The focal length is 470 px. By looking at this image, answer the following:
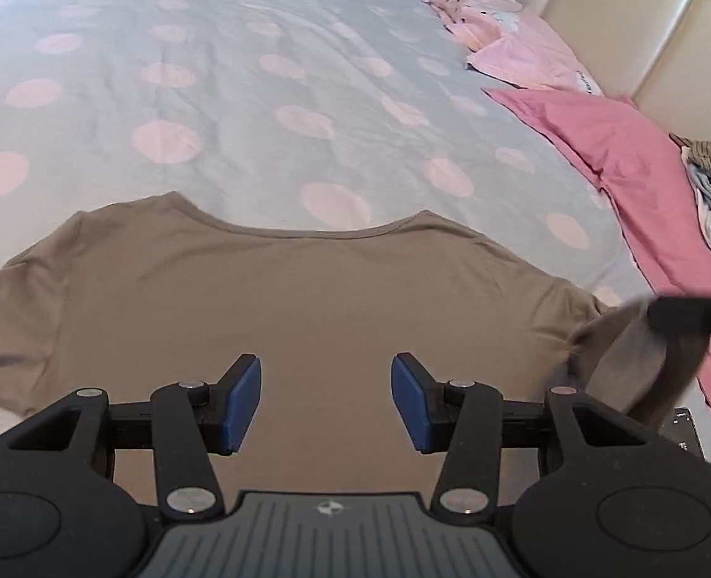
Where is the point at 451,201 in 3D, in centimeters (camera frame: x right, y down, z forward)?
(10.9, -9.8, 51.0)

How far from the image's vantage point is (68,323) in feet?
0.86

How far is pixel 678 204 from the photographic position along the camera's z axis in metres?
0.60

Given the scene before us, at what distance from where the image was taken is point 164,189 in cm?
37.3

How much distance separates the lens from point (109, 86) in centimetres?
44.1

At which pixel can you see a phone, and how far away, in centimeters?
(685, 430), 38.8 centimeters

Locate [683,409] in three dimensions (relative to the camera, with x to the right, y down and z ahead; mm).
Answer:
(363, 139, 407)

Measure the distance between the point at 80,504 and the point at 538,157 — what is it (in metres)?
0.75

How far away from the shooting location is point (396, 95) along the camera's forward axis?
2.107 ft

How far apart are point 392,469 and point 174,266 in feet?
0.69

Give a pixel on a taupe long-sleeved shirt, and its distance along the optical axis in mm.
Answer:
(302, 299), 348 mm

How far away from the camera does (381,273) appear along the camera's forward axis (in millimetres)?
392

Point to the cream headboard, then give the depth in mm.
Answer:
[670,19], 780 mm

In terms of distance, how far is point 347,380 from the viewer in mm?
318

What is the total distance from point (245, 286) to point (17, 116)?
1.039 feet

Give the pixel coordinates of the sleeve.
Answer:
[632, 368]

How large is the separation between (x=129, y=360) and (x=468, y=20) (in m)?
1.11

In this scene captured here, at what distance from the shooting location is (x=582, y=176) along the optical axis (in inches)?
27.25

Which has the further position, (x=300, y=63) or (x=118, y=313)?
(x=300, y=63)

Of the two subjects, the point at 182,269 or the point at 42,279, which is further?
the point at 182,269

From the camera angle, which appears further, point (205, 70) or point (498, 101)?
point (498, 101)
